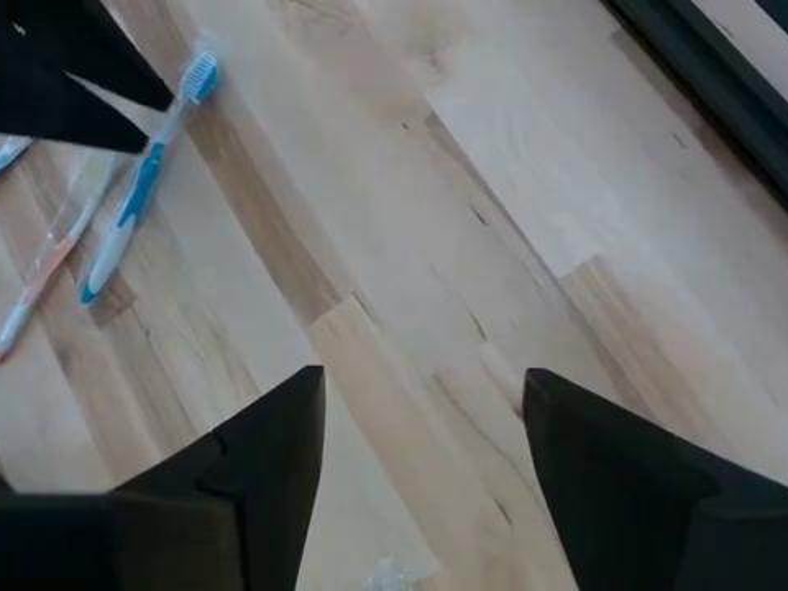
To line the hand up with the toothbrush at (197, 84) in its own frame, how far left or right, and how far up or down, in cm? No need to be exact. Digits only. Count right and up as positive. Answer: -12, 6
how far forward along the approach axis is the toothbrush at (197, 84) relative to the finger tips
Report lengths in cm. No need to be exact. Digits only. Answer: 26
